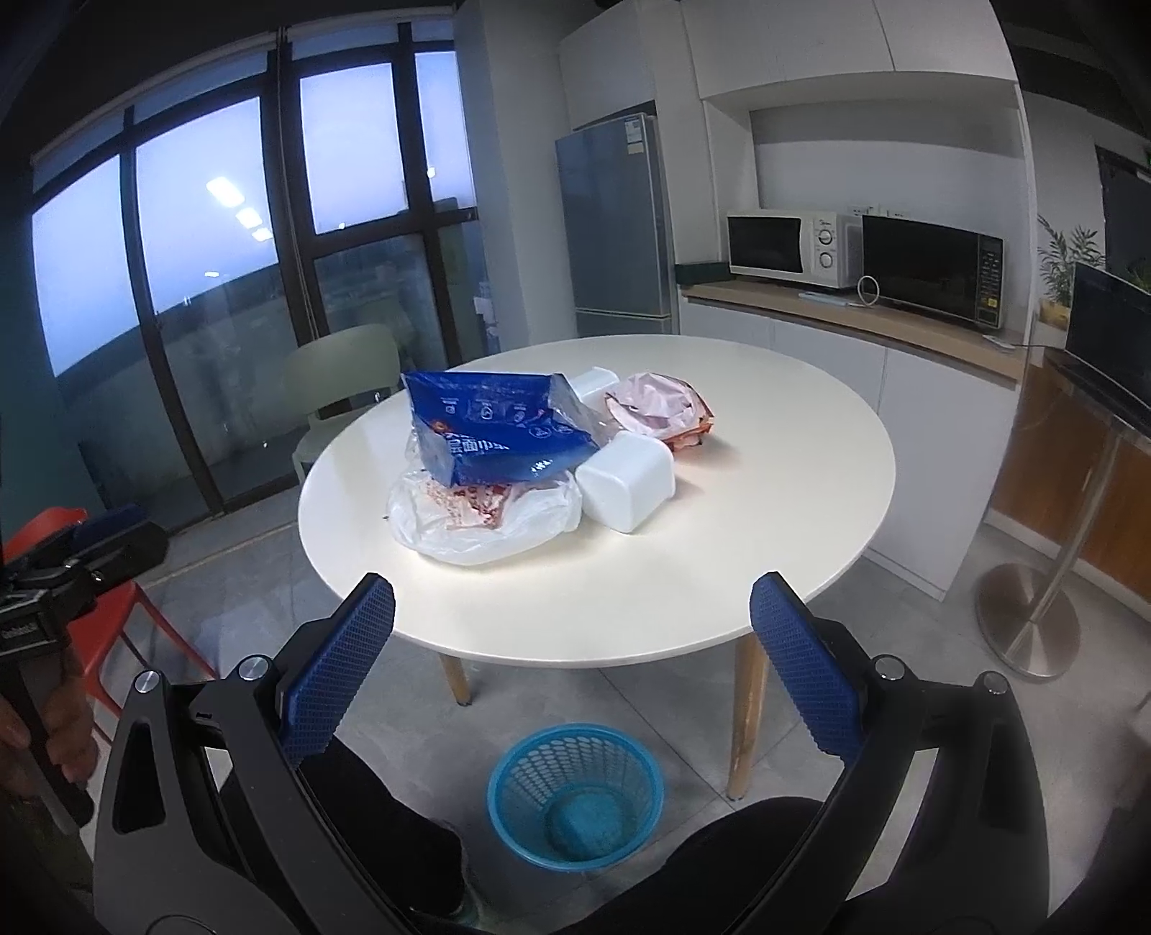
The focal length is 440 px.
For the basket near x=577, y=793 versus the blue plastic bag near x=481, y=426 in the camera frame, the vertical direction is down.
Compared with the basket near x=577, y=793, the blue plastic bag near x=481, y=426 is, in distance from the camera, closer.
